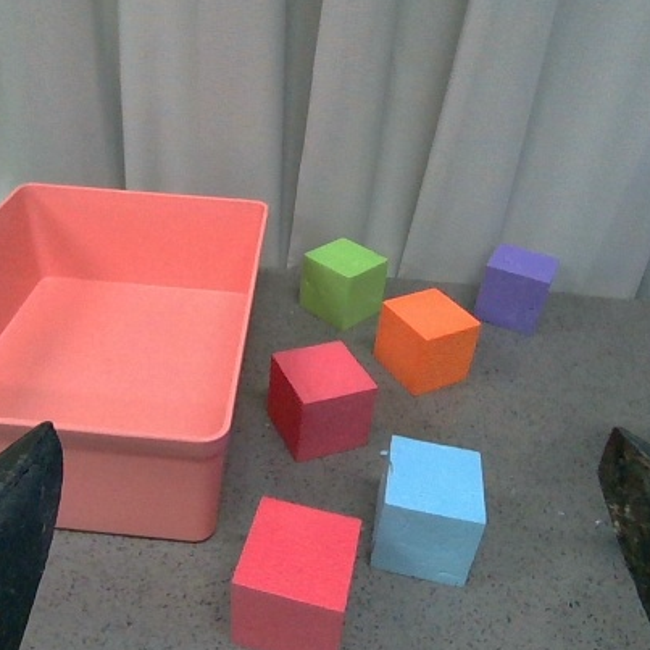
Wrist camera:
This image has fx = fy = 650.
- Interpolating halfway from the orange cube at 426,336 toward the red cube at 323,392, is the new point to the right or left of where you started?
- left
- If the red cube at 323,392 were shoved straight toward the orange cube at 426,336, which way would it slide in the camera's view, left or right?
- right
